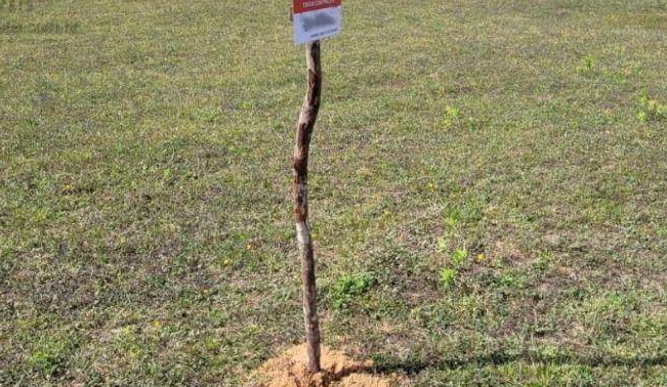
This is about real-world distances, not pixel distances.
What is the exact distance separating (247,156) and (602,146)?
361cm

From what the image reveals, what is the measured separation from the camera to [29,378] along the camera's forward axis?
167 inches

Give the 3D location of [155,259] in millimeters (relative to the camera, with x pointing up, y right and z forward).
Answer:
(-468, -1269, 5486)

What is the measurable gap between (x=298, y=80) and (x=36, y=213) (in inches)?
203

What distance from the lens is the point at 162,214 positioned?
6216 millimetres

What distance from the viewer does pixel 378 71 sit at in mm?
11131

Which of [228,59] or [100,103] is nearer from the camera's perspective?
[100,103]

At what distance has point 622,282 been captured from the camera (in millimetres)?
4973

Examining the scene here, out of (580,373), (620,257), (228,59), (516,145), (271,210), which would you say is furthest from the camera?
(228,59)

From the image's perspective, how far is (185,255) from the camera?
5.51 m

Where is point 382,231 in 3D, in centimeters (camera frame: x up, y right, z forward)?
(-30, 38, 580)

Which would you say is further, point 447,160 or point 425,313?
point 447,160

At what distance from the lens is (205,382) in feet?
13.6

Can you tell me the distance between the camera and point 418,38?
13764 millimetres

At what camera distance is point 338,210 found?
6.24 metres

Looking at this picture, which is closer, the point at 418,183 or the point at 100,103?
the point at 418,183

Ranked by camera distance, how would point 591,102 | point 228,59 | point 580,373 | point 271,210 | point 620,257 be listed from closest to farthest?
point 580,373 → point 620,257 → point 271,210 → point 591,102 → point 228,59

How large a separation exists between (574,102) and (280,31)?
750 cm

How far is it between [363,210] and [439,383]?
235 centimetres

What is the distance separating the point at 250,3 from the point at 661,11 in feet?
33.0

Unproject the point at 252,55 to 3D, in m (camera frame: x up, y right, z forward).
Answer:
(2.31, -1.35, 12.59)

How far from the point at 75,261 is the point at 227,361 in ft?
5.75

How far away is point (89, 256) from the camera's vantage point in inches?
219
